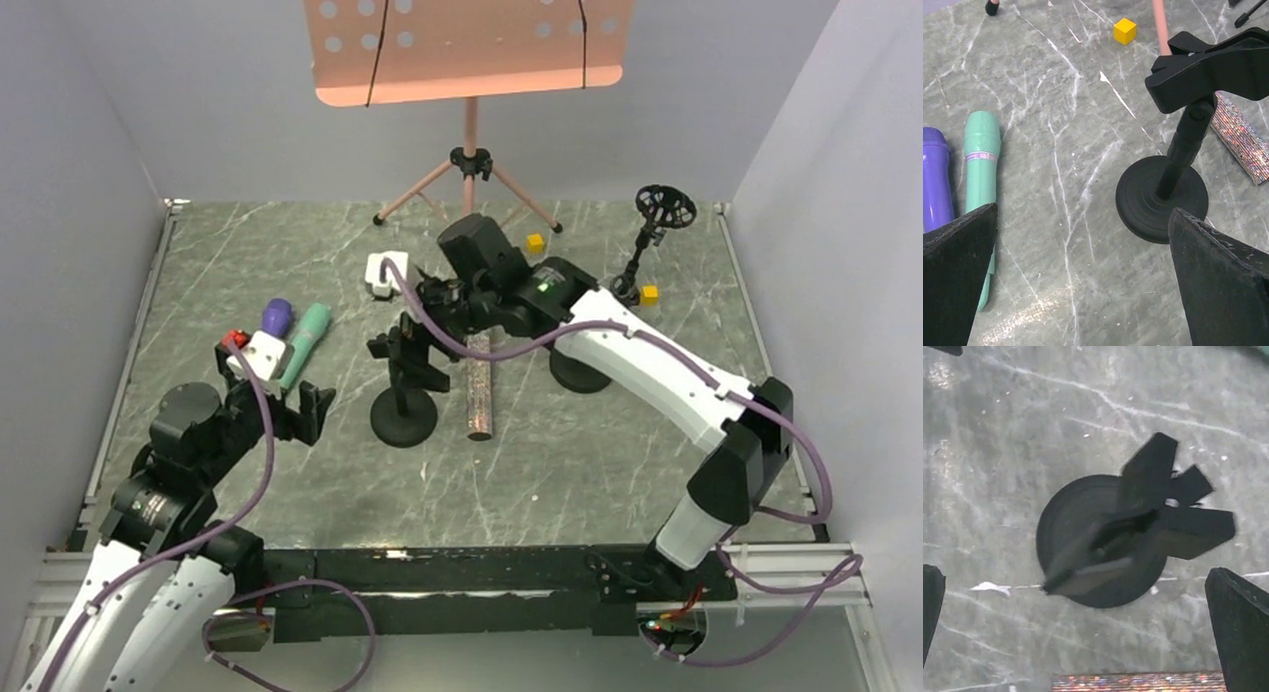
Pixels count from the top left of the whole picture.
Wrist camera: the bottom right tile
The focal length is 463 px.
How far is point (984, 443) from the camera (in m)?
0.394
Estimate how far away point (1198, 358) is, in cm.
40.3
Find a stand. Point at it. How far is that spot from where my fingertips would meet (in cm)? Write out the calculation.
Where the fingertips would meet: at (1070, 574), depth ~ 14.9 cm
Stand: at (1127, 536), depth ~ 16.6 cm
Ahead = object depth - fingertip depth = 16.6 - 14.9 = 1.7 cm
Right of the fingertips ~ 2.0 cm
Down from the fingertips ~ -1.2 cm
Total distance = sqrt(ahead**2 + right**2 + down**2) = sqrt(1.7**2 + 2.0**2 + (-1.2)**2) = 2.9 cm
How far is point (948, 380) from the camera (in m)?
0.397
